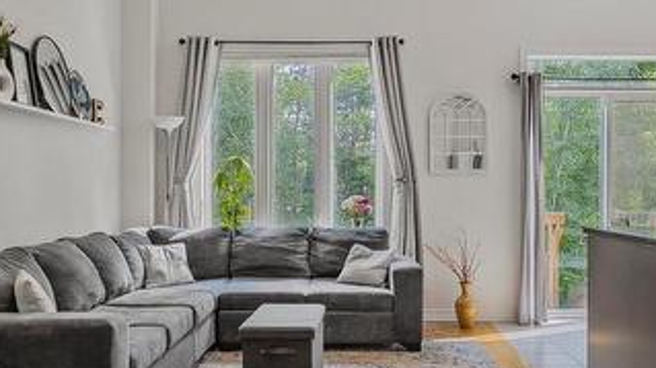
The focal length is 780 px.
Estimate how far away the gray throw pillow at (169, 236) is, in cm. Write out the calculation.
Edges: (147, 231), (186, 231)
True span ≈ 31.0 cm
Span in the image = 186 - 147 = 39 px
Distance = focal length * true span / span in the image = 780 * 31.0 / 39 = 620.0 cm
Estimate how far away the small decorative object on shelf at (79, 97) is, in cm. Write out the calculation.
Edges: (76, 70), (84, 119)
True span ≈ 34.5 cm
Span in the image = sqrt((84 - 76)^2 + (119 - 70)^2) = 50 px
Distance = focal length * true span / span in the image = 780 * 34.5 / 50 = 538.2 cm
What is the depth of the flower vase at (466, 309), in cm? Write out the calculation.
Edges: (462, 281), (467, 331)
True span ≈ 40.4 cm
Span in the image = sqrt((467 - 462)^2 + (331 - 281)^2) = 50 px
Distance = focal length * true span / span in the image = 780 * 40.4 / 50 = 630.2 cm
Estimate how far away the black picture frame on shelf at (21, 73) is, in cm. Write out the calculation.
Edges: (16, 41), (25, 104)
True span ≈ 36.2 cm
Span in the image = sqrt((25 - 16)^2 + (104 - 41)^2) = 64 px
Distance = focal length * true span / span in the image = 780 * 36.2 / 64 = 441.2 cm
